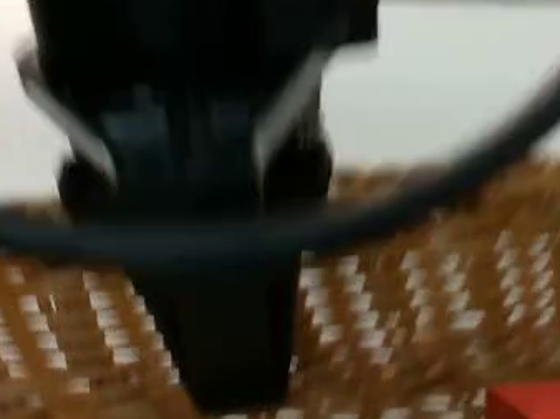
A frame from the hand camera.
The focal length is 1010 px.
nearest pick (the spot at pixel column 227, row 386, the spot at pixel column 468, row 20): the spot at pixel column 227, row 386
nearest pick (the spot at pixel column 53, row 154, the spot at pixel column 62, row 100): the spot at pixel column 62, row 100
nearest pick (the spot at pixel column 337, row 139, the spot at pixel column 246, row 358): the spot at pixel column 246, row 358
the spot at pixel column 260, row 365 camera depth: 0.25 m
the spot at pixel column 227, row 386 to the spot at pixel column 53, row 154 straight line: 0.38 m
